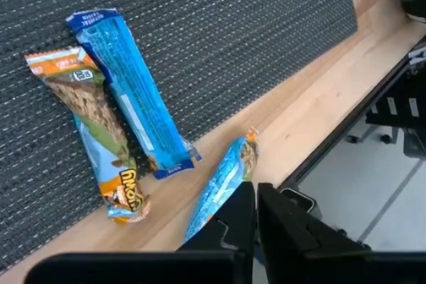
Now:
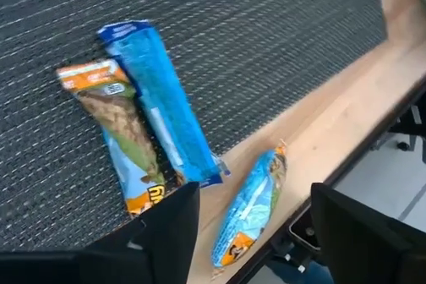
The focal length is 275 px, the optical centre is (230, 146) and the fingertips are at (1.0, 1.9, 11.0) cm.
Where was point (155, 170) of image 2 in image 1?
[126, 154]
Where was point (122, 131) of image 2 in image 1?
[92, 116]
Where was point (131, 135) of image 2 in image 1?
[101, 120]
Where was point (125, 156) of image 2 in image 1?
[95, 141]
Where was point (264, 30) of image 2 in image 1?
[235, 21]
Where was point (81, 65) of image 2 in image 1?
[49, 52]
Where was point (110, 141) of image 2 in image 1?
[81, 126]
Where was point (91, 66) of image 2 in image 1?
[60, 53]
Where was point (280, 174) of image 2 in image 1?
[250, 160]
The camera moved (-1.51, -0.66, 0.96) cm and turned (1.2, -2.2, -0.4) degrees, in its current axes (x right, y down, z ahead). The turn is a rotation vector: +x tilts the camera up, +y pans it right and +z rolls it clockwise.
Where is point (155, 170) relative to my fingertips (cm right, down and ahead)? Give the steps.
In image 1: (126, 154)
Lens distortion: small
Corrected for the turn = (126, 154) rotated by (-1.2, 2.2, 0.4) degrees = (138, 159)
Disparity in x = 138 − 155 = -17 px
Pixels from centre = 138 − 230 = -92 px
Depth = (focal length × move right − pixels from centre × move ahead) / disparity = (275 × (-1.51) − (-92) × 0.96) / (-17) = (-415.25 − (-88.32)) / (-17) = -326.93 / (-17) = 19.2 cm
Right of the camera = (x − centre x) × depth / focal length = (155 − 230) × 19.2 / 275 = -5.2 cm
Down from the camera = (y − centre y) × depth / focal length = (170 − 146) × 19.2 / 275 = 1.7 cm
From the fingertips = (right, down, depth) − fingertips = (-5.2, 1.7, 19.2) − (1.0, 1.9, 11.0) = (-6.2, -0.2, 8.2) cm
If I closed now, would that point be between the fingertips? no
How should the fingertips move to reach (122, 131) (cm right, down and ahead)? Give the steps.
In image 1: (92, 116)
Lens distortion: small
Corrected for the turn = (92, 116) rotated by (-1.2, 2.2, 0.4) degrees = (105, 121)
Disparity in x = 105 − 122 = -17 px
Pixels from centre = 105 − 230 = -125 px
Depth = (focal length × move right − pixels from centre × move ahead) / disparity = (275 × (-1.51) − (-125) × 0.96) / (-17) = (-415.25 − (-120)) / (-17) = -295.25 / (-17) = 17.4 cm
Right of the camera = (x − centre x) × depth / focal length = (122 − 230) × 17.4 / 275 = -6.8 cm
Down from the camera = (y − centre y) × depth / focal length = (131 − 146) × 17.4 / 275 = -0.9 cm
From the fingertips = (right, down, depth) − fingertips = (-6.8, -0.9, 17.4) − (1.0, 1.9, 11.0) = (-7.8, -2.8, 6.4) cm
If I closed now, would that point be between the fingertips? no
